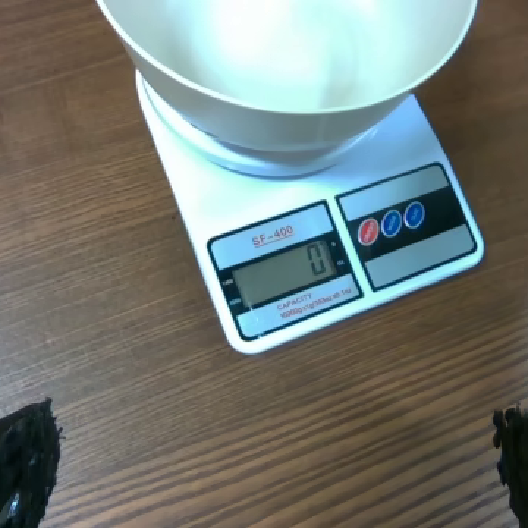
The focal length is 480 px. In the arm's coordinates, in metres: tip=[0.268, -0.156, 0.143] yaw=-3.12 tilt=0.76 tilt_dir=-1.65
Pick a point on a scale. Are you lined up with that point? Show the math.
Scale: at (320, 242)
Going straight down, the gripper lands at: (257, 421)
Offset right in the image ≈ 0.029 m
Offset up in the image ≈ 0.090 m
Image right, in the arm's axes = (cos(yaw), sin(yaw)) = (cos(-3.12), sin(-3.12)) = (-1.000, -0.022)
Image up, in the arm's axes = (-sin(yaw), cos(yaw)) = (0.022, -1.000)
Move = offset right × image right + offset up × image up = 0.029 × (-1.000, -0.022) + 0.090 × (0.022, -1.000) = (-0.027, -0.091) m
New position = tip + move = (0.268, -0.156) + (-0.027, -0.091) = (0.241, -0.247) m
Length of the move = √((-0.027)² + (-0.091)²) = 0.095 m
Lined up (within 0.02 m)? 0.095 ≥ 0.02, so no
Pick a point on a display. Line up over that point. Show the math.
Display: at (299, 266)
Going straight down, the gripper lands at: (257, 421)
Offset right in the image ≈ 0.019 m
Offset up in the image ≈ 0.078 m
Image right, in the arm's axes = (cos(yaw), sin(yaw)) = (cos(-3.12), sin(-3.12)) = (-1.000, -0.022)
Image up, in the arm's axes = (-sin(yaw), cos(yaw)) = (0.022, -1.000)
Move = offset right × image right + offset up × image up = 0.019 × (-1.000, -0.022) + 0.078 × (0.022, -1.000) = (-0.017, -0.078) m
New position = tip + move = (0.268, -0.156) + (-0.017, -0.078) = (0.251, -0.234) m
Length of the move = √((-0.017)² + (-0.078)²) = 0.080 m
Lined up already (within 0.02 m)? 0.080 ≥ 0.02, so no
